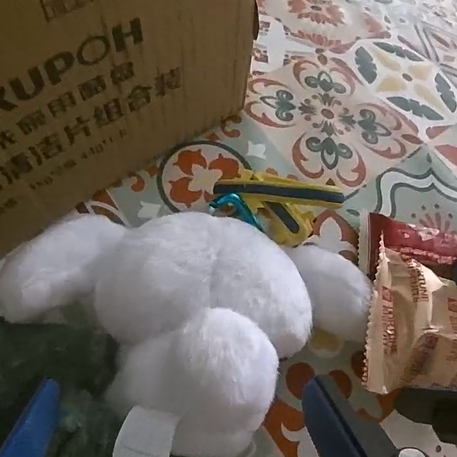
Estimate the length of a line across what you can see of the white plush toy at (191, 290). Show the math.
Real span: about 7.9 cm
Opposite edges: (106, 396), (246, 223)
Apparent span = sqrt((246 - 106)^2 + (396 - 223)^2) = 223 px
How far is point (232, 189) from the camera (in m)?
0.164
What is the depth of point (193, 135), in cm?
20.4
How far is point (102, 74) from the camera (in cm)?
13.2
